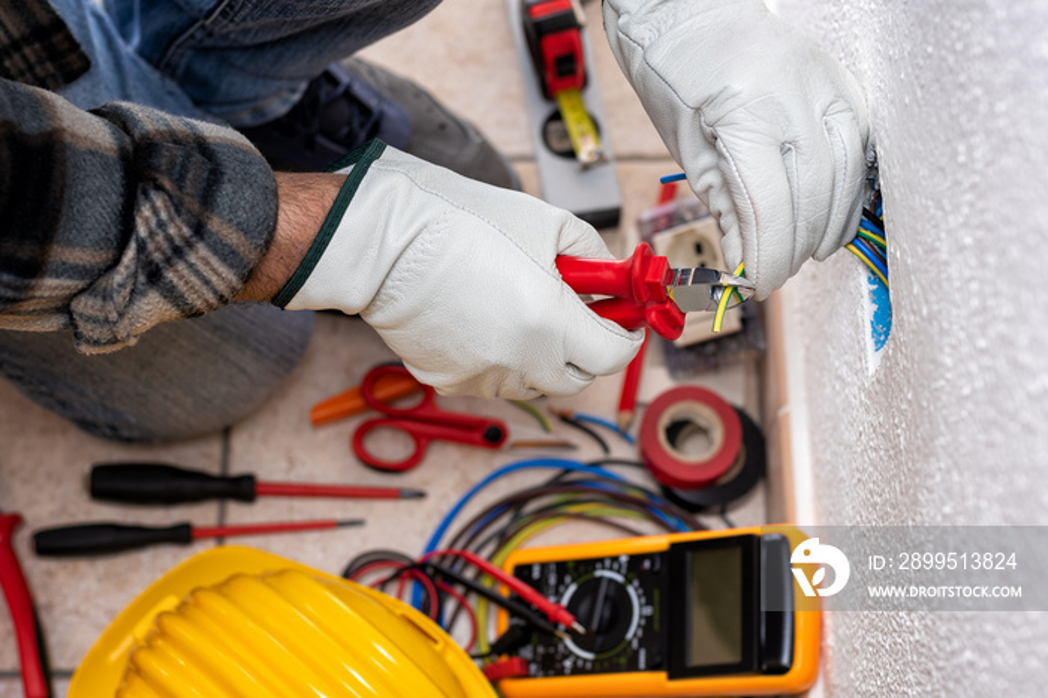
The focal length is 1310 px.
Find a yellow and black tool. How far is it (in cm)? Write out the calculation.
Location: (672, 617)
Edge pixels: (502, 623), (816, 611)
Size in the image = sqrt((816 - 502)^2 + (623 - 611)^2) = 314 px
Physical size ≈ 17.8 cm
Depth = focal length * physical size / size in the image = 1310 * 17.8 / 314 = 74.3 cm
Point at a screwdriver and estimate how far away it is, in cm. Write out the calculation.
Location: (213, 487)
Edge pixels: (90, 481), (422, 496)
Size in the image = sqrt((422 - 90)^2 + (496 - 481)^2) = 332 px
Physical size ≈ 21.9 cm
Depth = focal length * physical size / size in the image = 1310 * 21.9 / 332 = 86.4 cm
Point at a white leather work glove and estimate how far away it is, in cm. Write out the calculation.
Location: (460, 279)
Edge pixels: (328, 213), (628, 363)
Size in the image = sqrt((628 - 328)^2 + (363 - 213)^2) = 335 px
Physical size ≈ 16.5 cm
Depth = focal length * physical size / size in the image = 1310 * 16.5 / 335 = 64.5 cm
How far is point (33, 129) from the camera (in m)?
0.579
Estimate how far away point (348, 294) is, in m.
0.645
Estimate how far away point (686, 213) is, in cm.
87.2
